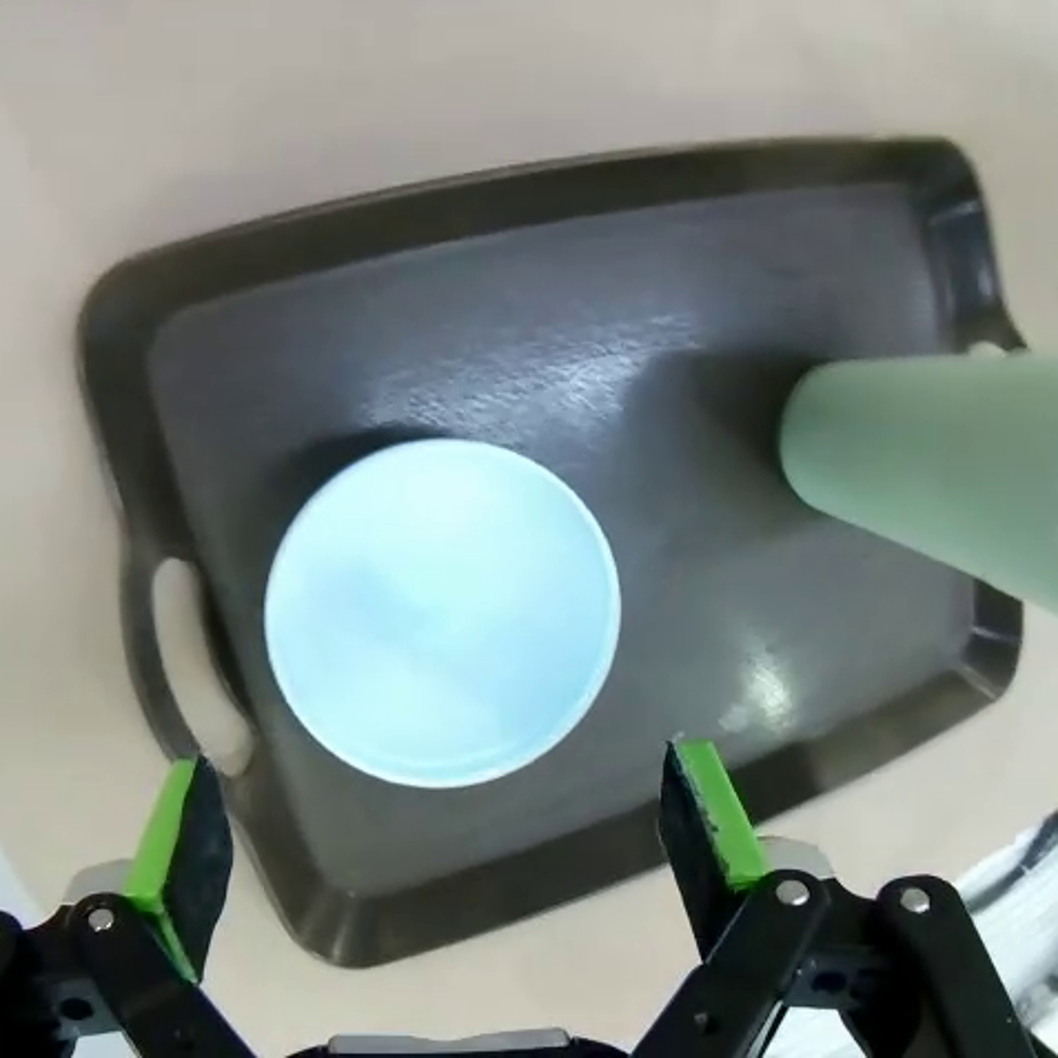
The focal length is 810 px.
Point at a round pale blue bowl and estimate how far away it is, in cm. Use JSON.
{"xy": [444, 591], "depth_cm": 28.1}
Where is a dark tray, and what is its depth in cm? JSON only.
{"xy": [613, 316], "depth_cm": 30.4}
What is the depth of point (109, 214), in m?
0.251
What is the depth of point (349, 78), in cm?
26.3
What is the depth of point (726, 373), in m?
0.322
